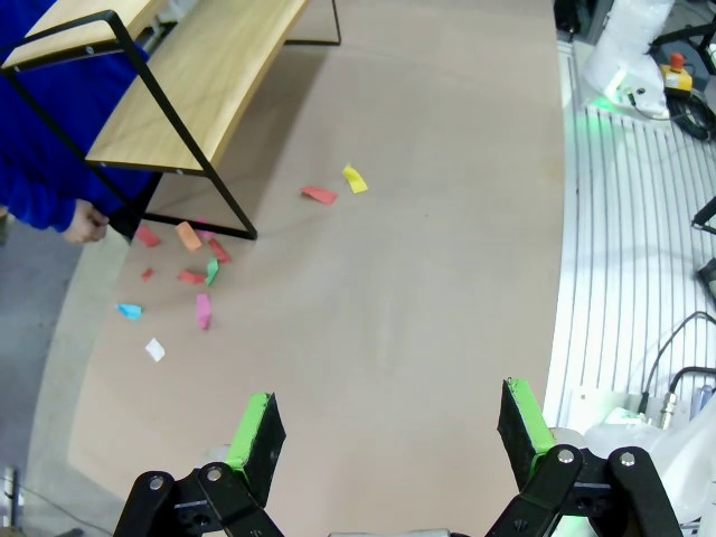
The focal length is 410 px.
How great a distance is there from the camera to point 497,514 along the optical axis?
387 millimetres

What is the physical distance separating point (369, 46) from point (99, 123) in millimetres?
505

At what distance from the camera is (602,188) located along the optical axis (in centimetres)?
67.4

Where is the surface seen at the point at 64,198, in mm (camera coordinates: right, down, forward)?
(-568, -146, 618)

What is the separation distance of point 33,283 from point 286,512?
192.9 cm

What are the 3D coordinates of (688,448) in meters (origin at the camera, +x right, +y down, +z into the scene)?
(0.321, 0.170, 0.278)

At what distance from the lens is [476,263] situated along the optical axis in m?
0.49

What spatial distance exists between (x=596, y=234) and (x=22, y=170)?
1039mm

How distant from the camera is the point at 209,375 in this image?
0.47 metres

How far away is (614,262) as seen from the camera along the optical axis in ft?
2.03

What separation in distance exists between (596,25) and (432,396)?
2127 mm

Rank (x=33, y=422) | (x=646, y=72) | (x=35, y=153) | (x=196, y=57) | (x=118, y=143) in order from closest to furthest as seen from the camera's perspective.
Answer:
(x=118, y=143)
(x=196, y=57)
(x=35, y=153)
(x=646, y=72)
(x=33, y=422)

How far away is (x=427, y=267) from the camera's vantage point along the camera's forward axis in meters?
0.49

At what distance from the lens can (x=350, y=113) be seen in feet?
1.94

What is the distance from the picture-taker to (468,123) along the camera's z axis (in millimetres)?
568

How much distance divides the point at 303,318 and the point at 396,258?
135mm

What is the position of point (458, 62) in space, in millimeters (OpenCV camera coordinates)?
(164, -364, 617)

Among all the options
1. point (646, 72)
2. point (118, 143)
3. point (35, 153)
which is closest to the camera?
point (118, 143)

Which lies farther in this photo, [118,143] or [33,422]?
[33,422]

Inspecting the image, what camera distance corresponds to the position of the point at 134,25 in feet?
0.73

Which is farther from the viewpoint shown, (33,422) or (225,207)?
(33,422)

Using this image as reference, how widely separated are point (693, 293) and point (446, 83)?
1.944 feet

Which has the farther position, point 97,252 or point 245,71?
point 97,252
